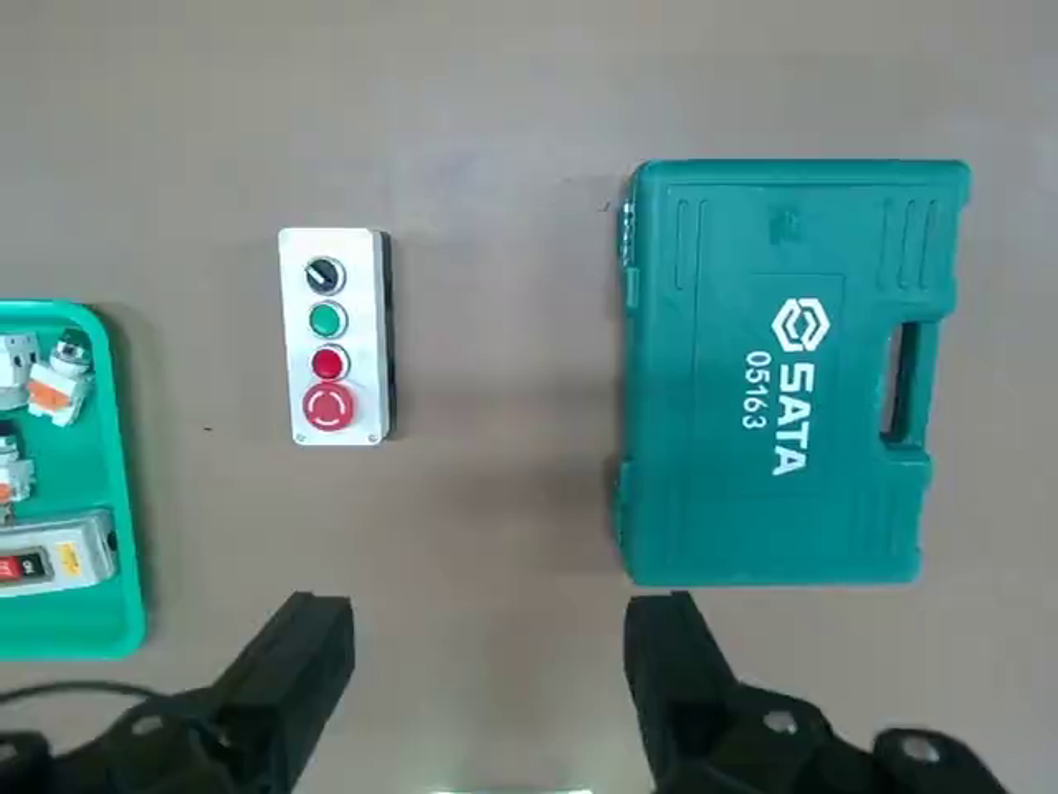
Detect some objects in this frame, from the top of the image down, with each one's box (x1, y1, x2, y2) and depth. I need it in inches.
green plastic tool case: [615, 160, 969, 586], 19.3 in
white electrical component: [279, 228, 392, 447], 18.8 in
green plastic tray: [0, 301, 145, 658], 22.9 in
white electrical component: [0, 509, 116, 597], 21.6 in

